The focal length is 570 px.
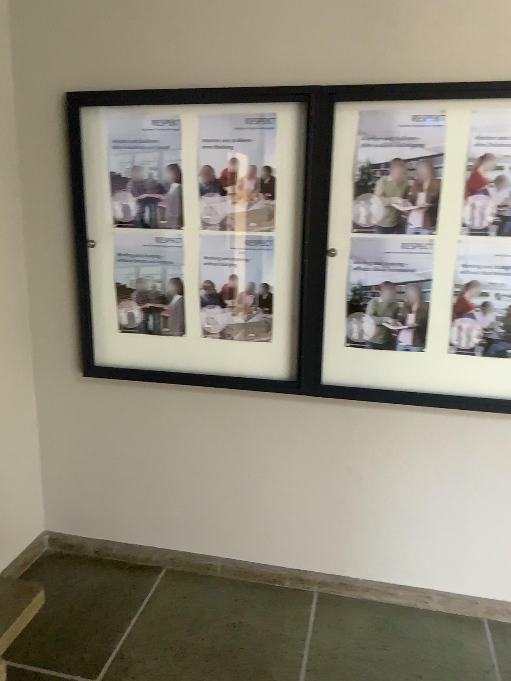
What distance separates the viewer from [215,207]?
2174 millimetres

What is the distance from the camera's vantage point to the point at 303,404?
2275mm

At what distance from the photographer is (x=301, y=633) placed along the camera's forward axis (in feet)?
7.05

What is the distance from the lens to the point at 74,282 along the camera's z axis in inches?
93.6

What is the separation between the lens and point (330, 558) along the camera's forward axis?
94.5 inches

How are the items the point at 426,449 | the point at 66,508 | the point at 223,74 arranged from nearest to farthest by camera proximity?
the point at 223,74 < the point at 426,449 < the point at 66,508

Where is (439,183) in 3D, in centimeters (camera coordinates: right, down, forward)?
(65, -52, 198)

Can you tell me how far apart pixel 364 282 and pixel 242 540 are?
4.09 ft

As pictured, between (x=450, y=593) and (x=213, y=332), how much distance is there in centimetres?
144

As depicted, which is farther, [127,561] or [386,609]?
[127,561]

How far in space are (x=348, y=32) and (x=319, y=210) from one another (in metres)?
0.60

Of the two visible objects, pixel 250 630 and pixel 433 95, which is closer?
pixel 433 95

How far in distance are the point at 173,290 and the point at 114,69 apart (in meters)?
0.86

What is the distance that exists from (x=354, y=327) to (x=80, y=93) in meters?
1.39

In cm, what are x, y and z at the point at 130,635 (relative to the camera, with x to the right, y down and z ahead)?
(-46, 113, 211)

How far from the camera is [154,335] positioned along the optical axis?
7.72 ft

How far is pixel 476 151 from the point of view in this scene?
6.34ft

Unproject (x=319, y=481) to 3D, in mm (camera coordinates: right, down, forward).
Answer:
(268, 613, 2336)

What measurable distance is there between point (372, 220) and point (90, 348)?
1.28 meters

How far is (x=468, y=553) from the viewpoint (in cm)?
226

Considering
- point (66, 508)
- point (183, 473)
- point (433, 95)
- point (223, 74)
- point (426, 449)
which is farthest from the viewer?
point (66, 508)

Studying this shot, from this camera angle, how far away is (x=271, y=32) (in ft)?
6.53

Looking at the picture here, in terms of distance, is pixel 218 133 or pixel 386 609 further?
pixel 386 609
